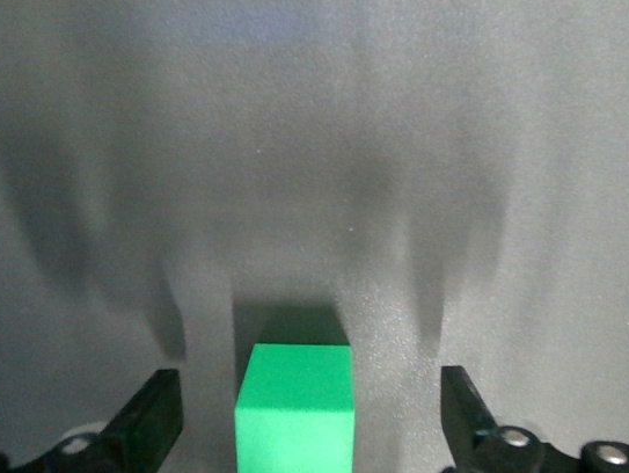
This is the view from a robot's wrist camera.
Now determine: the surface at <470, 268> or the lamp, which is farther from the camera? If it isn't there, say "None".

None

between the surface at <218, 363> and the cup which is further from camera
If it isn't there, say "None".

None

